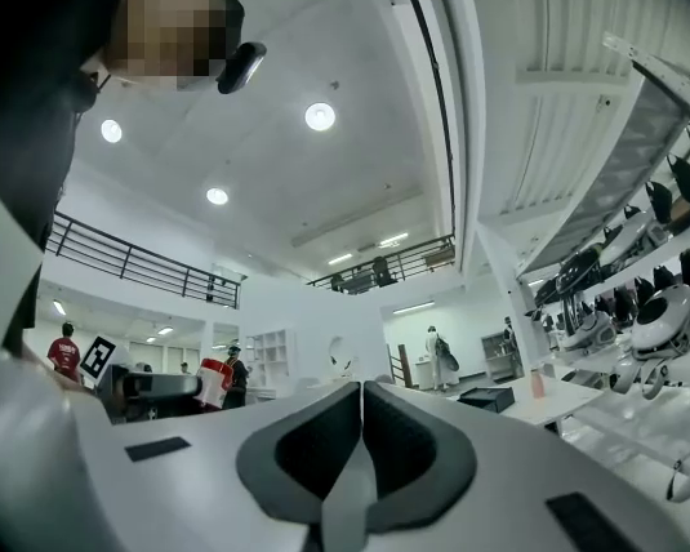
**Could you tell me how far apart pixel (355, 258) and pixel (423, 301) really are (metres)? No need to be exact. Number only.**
3.85

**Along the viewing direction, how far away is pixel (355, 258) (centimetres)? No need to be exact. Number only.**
848

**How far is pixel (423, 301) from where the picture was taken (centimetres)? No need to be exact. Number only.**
548

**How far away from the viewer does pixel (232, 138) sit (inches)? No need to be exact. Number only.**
145

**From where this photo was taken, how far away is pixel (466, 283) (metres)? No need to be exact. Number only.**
4.24

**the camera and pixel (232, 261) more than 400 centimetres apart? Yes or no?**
Yes.

